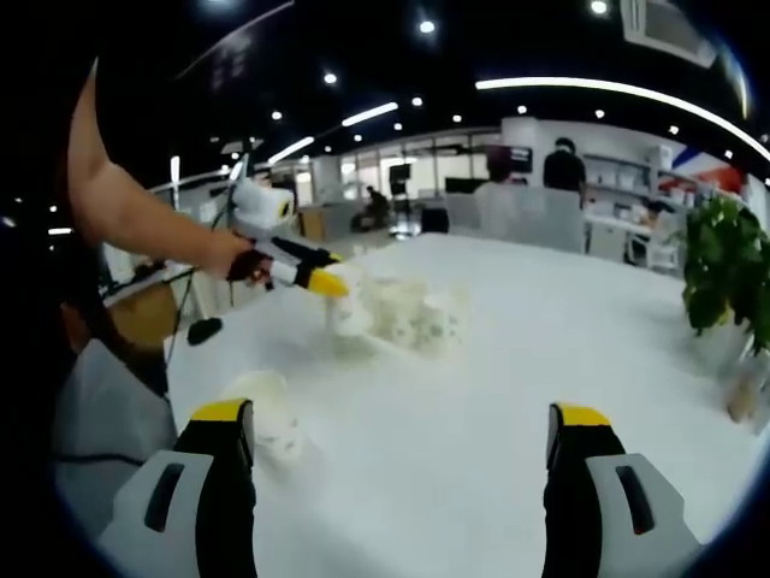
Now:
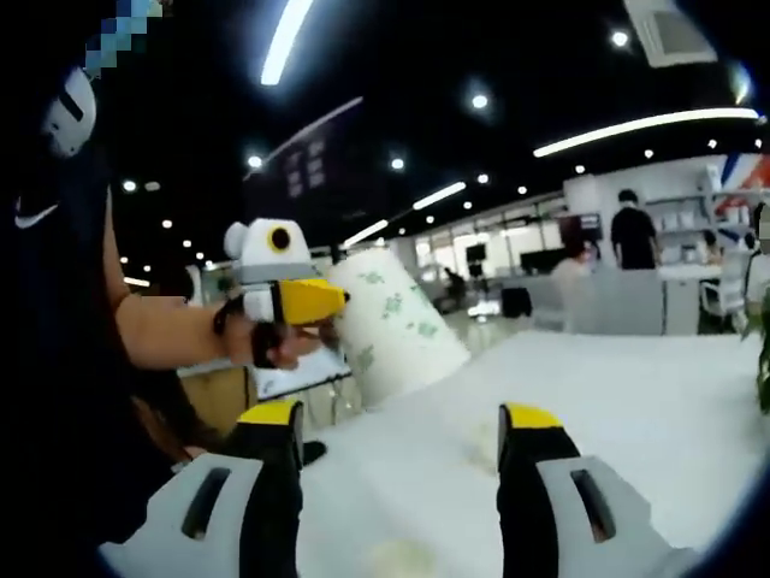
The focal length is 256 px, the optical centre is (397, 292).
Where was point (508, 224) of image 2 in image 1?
[438, 151]
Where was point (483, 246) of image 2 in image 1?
[408, 166]
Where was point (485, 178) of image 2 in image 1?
[419, 101]
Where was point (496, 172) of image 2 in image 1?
[431, 97]
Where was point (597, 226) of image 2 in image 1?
[527, 160]
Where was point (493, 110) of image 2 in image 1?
[440, 36]
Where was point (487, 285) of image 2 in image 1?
[409, 206]
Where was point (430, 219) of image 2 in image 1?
[357, 138]
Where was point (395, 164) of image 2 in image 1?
[327, 78]
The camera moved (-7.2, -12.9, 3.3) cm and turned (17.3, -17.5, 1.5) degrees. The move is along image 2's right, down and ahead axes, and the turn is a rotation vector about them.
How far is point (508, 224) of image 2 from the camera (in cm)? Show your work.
Same point in image 1: (438, 151)
Lens distortion: too large to triangulate
Depth by eye: about 536.5 cm
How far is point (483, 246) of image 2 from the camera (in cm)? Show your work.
Same point in image 1: (408, 166)
Lens distortion: too large to triangulate
Depth by eye: about 466.2 cm
